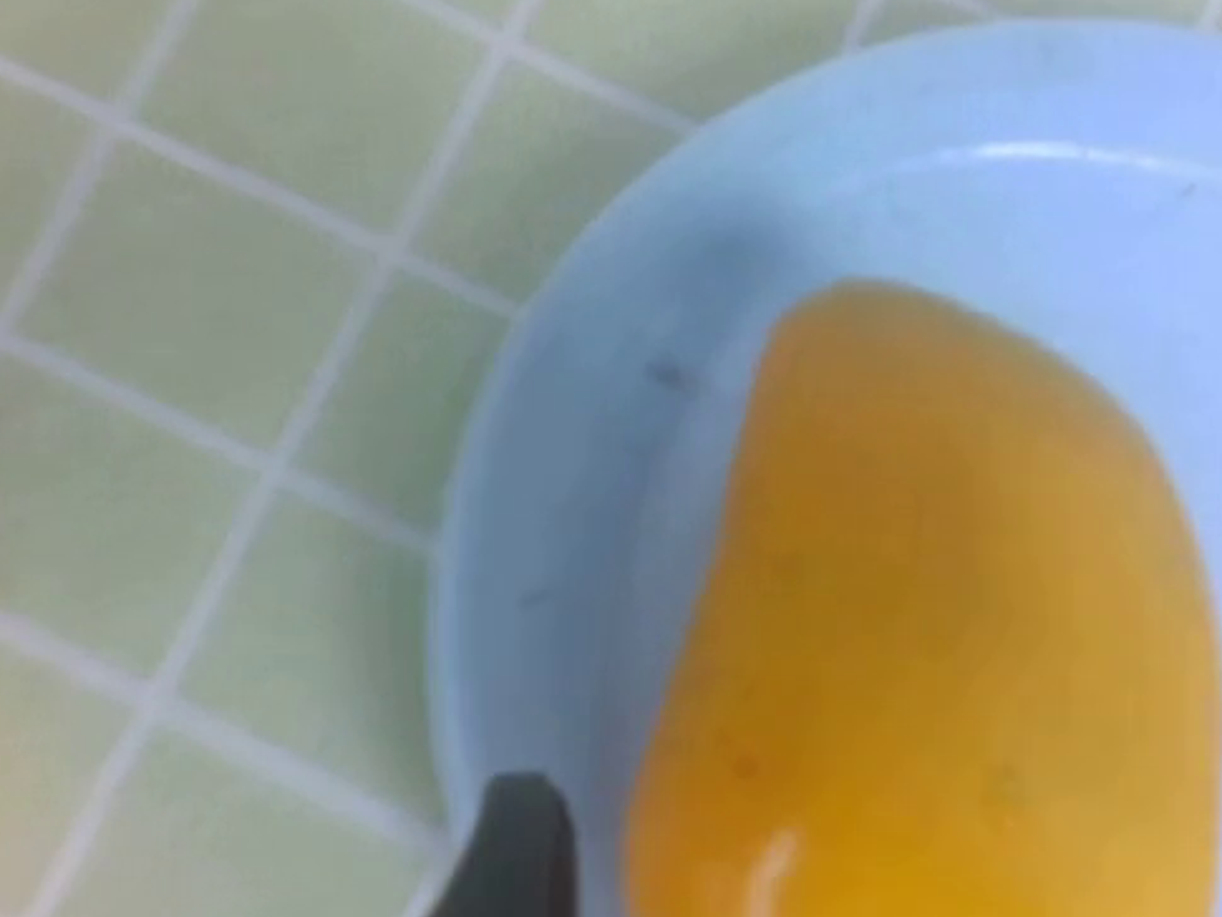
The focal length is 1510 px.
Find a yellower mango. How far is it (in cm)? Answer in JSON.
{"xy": [923, 827], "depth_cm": 15.8}
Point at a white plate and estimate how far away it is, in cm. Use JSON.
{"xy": [1069, 177], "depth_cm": 22.6}
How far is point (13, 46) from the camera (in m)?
0.240
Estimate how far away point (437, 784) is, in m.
0.217
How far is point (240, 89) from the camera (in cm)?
23.9
